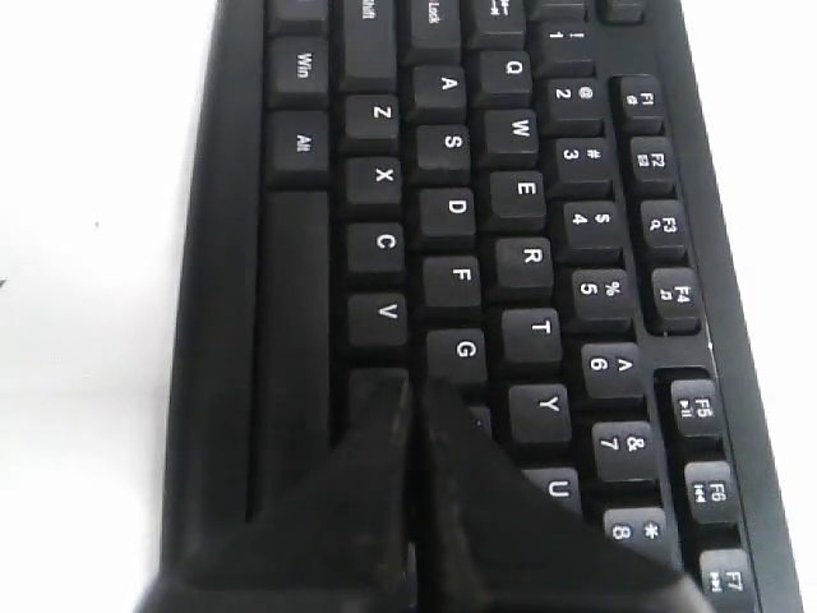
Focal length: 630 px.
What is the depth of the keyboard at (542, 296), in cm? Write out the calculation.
Real size ~ 14.5 cm
Opposite edges: (183, 277), (740, 308)
Apparent size = sqrt((740 - 183)**2 + (308 - 277)**2) = 558 px
Depth = focal length * real size / apparent size = 630 * 14.5 / 558 = 16.4 cm
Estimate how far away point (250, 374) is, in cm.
15.4
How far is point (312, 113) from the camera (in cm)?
17.2
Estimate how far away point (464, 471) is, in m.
0.081
